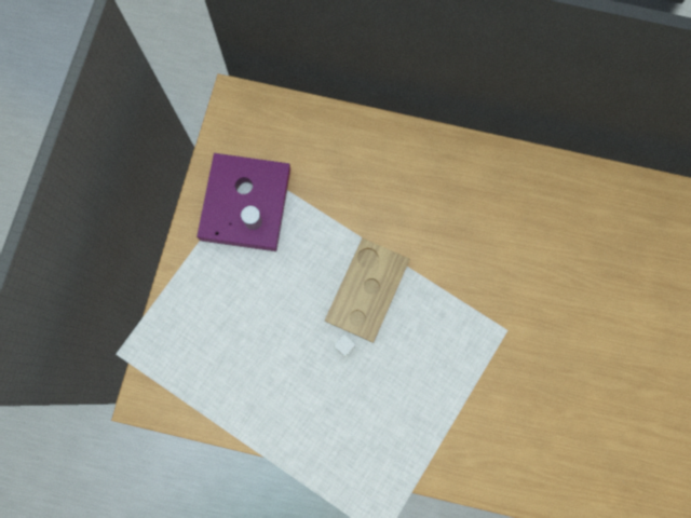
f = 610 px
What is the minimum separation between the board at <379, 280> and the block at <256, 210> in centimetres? 13.0 cm
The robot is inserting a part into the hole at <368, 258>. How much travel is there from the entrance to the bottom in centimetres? 1.0 cm
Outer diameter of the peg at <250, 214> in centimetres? 3.1 cm
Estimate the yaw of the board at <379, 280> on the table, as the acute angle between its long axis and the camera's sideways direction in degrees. 66°
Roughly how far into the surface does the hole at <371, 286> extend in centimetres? 1.1 cm
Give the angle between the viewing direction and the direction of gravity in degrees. 13°
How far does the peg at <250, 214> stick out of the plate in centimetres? 4.2 cm
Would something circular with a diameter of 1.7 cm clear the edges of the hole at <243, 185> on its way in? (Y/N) Y
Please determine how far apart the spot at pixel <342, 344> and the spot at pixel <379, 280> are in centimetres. 13.3 cm
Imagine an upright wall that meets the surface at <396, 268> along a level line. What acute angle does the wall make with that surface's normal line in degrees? 0°
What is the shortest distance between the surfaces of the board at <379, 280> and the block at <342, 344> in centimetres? 0.9 cm
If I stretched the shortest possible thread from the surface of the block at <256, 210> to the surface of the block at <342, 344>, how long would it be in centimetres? 19.3 cm
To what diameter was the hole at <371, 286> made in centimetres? 2.9 cm
